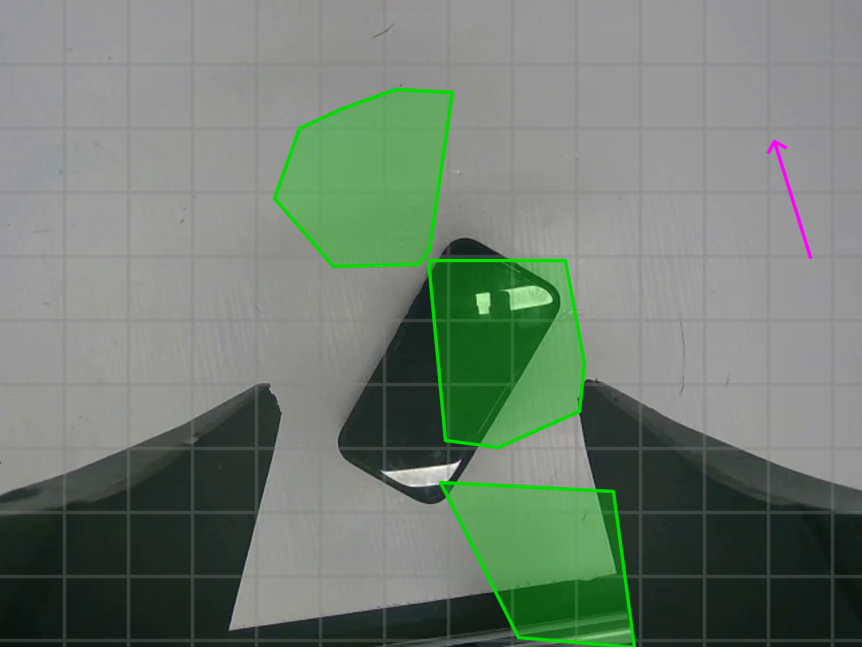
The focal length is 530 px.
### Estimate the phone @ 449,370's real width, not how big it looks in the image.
77 mm.

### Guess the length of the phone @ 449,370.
152 mm.

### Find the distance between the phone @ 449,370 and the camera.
311 mm.

